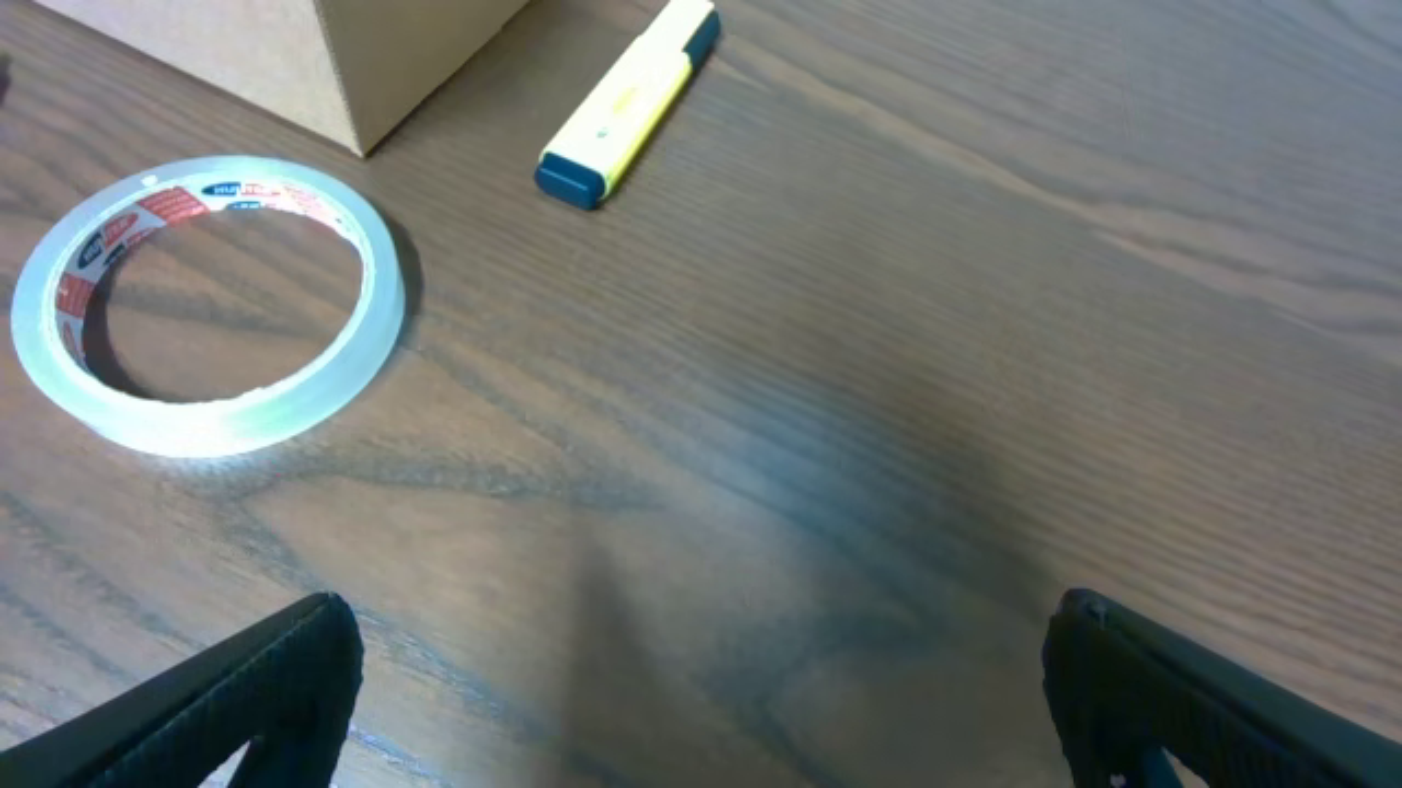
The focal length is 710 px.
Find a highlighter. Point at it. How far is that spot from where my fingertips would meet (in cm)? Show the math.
Where the fingertips would meet: at (692, 651), depth ≈ 9.5 cm
Highlighter: at (585, 156), depth ≈ 23.6 cm
Forward = object depth - fingertip depth = 23.6 - 9.5 = 14.1 cm
Right of the fingertips ≈ -3.6 cm
Down from the fingertips ≈ -11.3 cm
Straight-line distance = √(forward² + right² + down²) = √(14.1² + (-3.6)² + (-11.3)²) = 18.4 cm
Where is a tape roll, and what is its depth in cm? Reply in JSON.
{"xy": [191, 187], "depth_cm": 21.1}
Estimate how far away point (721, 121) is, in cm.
27.4
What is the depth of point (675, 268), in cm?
23.7
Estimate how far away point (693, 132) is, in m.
0.27
